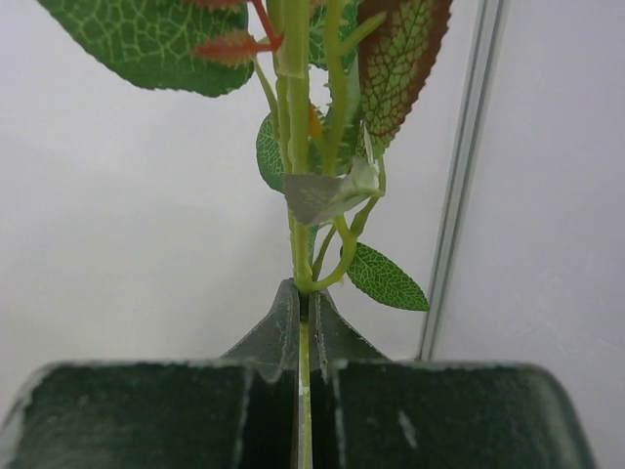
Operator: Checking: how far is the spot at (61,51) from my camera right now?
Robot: It's roughly 45.6 cm from the lens.
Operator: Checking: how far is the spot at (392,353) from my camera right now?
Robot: It's roughly 86.1 cm from the lens.
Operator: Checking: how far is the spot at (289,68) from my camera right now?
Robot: It's roughly 8.7 cm from the lens.
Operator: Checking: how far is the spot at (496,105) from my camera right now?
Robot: It's roughly 57.9 cm from the lens.
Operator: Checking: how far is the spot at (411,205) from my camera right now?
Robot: It's roughly 67.7 cm from the lens.
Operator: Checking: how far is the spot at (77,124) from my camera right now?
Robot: It's roughly 49.2 cm from the lens.
